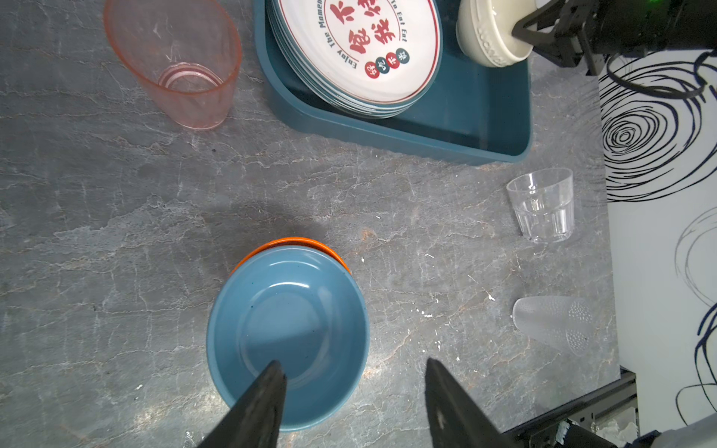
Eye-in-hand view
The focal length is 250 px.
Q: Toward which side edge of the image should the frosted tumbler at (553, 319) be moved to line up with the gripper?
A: left
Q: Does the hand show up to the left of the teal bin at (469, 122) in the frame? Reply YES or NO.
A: YES
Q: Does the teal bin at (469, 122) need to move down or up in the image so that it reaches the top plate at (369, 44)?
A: up
